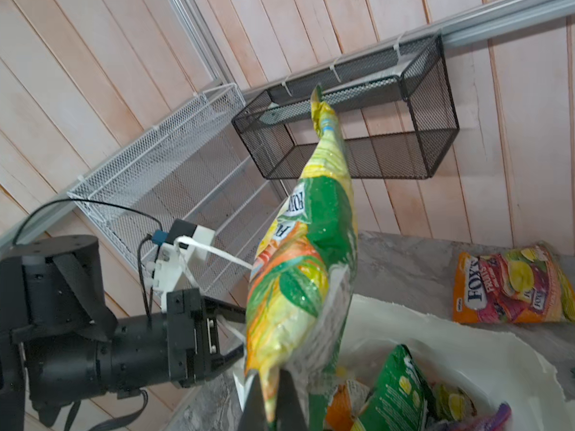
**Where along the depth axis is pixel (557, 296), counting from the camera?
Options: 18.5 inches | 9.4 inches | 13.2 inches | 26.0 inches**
18.5 inches

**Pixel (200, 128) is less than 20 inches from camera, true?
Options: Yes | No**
No

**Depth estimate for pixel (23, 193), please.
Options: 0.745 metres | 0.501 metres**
0.501 metres

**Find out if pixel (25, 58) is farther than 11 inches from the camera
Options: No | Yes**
Yes

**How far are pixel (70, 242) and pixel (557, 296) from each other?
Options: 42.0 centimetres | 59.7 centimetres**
59.7 centimetres

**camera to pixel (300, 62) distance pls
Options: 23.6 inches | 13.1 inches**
23.6 inches

